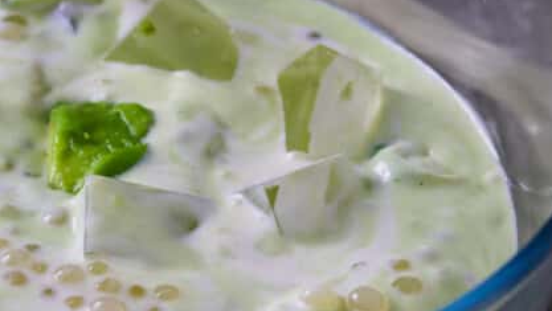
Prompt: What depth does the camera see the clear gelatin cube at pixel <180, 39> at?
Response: around 65.3 centimetres

